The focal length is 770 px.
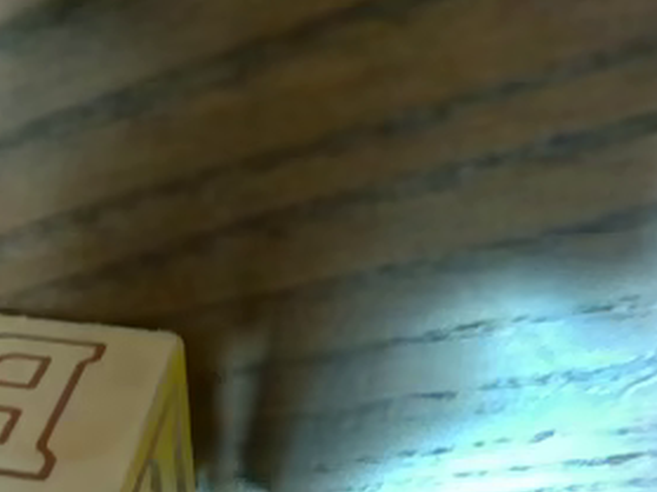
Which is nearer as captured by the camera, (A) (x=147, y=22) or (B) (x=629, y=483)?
(A) (x=147, y=22)

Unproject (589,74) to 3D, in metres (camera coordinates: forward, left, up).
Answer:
(0.066, -0.021, 0.014)

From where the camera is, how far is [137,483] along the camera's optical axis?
0.230 feet

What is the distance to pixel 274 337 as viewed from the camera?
84 mm

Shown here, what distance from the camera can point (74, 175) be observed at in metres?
0.074

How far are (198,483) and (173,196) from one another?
42 mm

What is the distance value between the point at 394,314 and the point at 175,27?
36 millimetres

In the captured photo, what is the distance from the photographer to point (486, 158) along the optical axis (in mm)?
71

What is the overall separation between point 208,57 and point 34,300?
0.118ft

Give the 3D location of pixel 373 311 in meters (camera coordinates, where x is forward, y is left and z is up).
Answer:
(0.081, -0.004, -0.007)

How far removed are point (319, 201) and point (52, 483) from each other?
0.036m

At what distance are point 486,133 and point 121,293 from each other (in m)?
0.041

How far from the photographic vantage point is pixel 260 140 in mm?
71

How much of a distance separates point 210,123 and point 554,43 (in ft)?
0.098

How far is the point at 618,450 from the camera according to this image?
3.48 inches

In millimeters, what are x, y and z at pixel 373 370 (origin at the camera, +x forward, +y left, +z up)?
(85, -5, -14)

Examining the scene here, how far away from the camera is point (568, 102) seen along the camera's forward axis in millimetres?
68

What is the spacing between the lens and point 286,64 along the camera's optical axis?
6.7 cm

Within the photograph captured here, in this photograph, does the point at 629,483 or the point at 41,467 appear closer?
the point at 41,467

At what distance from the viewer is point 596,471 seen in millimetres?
90
